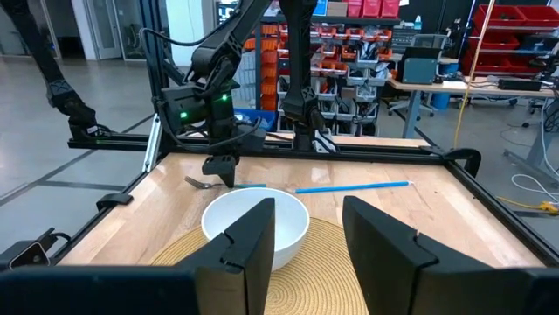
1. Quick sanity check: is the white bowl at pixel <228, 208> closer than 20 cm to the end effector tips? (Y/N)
N
